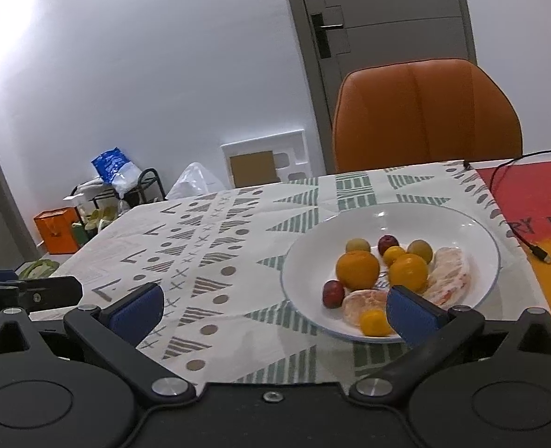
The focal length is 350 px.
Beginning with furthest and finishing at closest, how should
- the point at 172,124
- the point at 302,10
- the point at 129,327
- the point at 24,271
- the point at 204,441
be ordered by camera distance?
the point at 24,271 > the point at 172,124 > the point at 302,10 > the point at 129,327 > the point at 204,441

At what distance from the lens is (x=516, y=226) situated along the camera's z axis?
1.160 feet

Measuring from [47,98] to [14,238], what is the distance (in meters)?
1.24

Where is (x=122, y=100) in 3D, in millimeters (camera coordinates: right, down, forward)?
(-927, -739, 1873)

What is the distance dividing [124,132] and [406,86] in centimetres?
176.3

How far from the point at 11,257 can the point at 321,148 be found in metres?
2.60

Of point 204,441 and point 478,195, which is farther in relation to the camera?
point 478,195

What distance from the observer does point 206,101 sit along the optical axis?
1.80 metres

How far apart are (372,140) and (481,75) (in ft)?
1.12

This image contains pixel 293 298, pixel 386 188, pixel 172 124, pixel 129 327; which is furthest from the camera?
pixel 172 124

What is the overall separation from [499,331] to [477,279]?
22.6cm

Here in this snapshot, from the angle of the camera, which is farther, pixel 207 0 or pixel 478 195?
pixel 207 0

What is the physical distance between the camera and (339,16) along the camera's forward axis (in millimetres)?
1461

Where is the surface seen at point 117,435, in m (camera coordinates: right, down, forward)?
(-0.024, 0.033, 0.043)

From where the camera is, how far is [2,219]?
2232 millimetres

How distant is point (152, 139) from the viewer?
1967 mm

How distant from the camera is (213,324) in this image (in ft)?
1.11

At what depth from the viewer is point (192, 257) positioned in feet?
1.48

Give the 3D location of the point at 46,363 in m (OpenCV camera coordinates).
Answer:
(-0.047, 0.030, 0.056)

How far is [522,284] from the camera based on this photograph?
253 mm

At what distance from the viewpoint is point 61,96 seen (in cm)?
191.6

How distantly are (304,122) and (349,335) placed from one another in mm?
1639

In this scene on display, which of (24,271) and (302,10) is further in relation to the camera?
(24,271)
